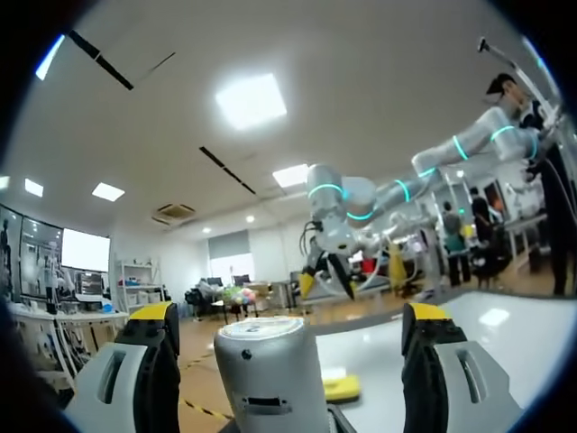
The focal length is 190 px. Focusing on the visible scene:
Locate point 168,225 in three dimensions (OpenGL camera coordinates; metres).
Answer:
(-3.223, -0.043, -4.176)

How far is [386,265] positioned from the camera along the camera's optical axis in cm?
371.2

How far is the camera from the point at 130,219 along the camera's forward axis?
3.334 m

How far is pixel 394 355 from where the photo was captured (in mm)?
278

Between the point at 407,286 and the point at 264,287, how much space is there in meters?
2.880

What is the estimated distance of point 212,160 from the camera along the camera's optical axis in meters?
2.465

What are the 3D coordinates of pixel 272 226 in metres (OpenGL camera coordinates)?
(-0.541, -0.092, -5.036)

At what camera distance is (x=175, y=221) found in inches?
163.34

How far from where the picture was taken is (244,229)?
5.188 meters

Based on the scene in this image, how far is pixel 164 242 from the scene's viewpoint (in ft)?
13.983

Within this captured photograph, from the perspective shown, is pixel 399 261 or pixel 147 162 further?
pixel 399 261

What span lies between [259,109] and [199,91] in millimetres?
664

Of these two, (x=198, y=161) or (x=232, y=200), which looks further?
(x=232, y=200)

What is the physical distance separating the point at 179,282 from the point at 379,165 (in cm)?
560.4

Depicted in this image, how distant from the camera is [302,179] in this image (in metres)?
3.566

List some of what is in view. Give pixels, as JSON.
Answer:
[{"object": "grey cylindrical probe", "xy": [266, 370]}]

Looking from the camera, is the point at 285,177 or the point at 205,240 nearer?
the point at 285,177

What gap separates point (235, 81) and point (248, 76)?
0.131 m
